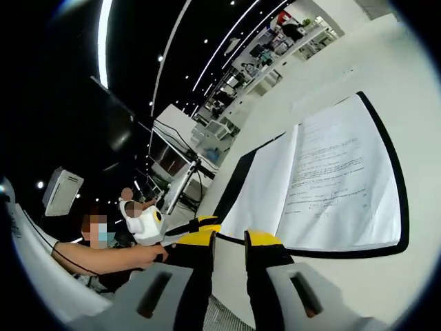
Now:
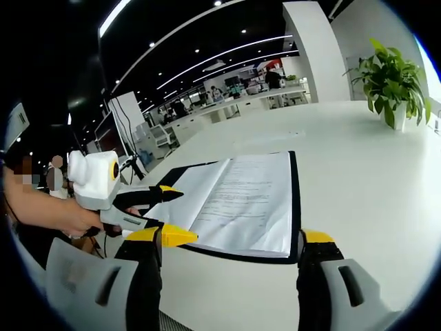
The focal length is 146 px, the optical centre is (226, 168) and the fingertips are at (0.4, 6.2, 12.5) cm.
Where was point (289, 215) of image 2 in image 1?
[393, 182]
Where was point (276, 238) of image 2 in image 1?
[386, 220]
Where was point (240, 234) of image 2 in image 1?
[342, 223]
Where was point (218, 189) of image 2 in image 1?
[299, 167]
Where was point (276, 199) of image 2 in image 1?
[372, 161]
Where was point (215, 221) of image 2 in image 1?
[307, 211]
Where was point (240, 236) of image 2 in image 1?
[343, 227]
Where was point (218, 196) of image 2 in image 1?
[302, 176]
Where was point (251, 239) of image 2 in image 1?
[357, 229]
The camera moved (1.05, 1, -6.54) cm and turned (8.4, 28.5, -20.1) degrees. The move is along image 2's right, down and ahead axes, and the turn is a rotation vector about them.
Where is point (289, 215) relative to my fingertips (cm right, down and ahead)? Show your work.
Match in image 1: (393, 182)
Lens distortion: too large to triangulate
Estimated depth ≈ 21.4 cm
Right of the camera ≈ 10.2 cm
Down from the camera ≈ 7.7 cm
Offset = (right, down, depth) - fingertips = (10.2, 7.7, 21.4) - (0.4, 6.2, 12.5) = (9.8, 1.5, 8.9) cm
Would the fingertips close on that exact spot? no
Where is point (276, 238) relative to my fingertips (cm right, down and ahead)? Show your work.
Match in image 1: (386, 220)
Lens distortion: too large to triangulate
Estimated depth ≈ 18.0 cm
Right of the camera ≈ 7.1 cm
Down from the camera ≈ 9.8 cm
Offset = (right, down, depth) - fingertips = (7.1, 9.8, 18.0) - (0.4, 6.2, 12.5) = (6.7, 3.6, 5.5) cm
Would the fingertips close on that exact spot? no
